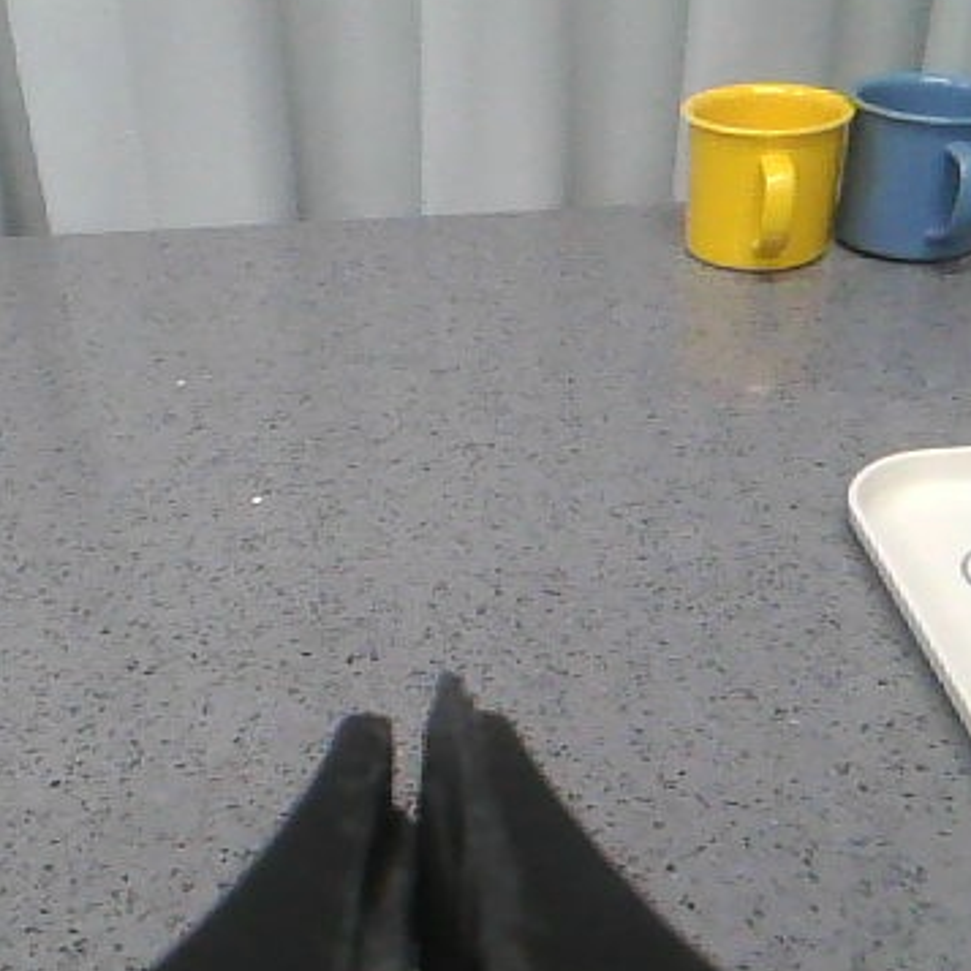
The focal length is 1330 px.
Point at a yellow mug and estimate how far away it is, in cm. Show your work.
Position in the image: (765, 142)
Endpoints: (692, 176), (839, 176)
Size in pixels = 839 − 692 = 147 px
Physical size ≈ 6.5 cm
Depth = focal length × physical size ÷ size in pixels = 1330 × 6.5 ÷ 147 = 58.8 cm
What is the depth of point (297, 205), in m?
0.717
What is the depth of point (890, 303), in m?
0.590
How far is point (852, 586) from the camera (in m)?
0.411
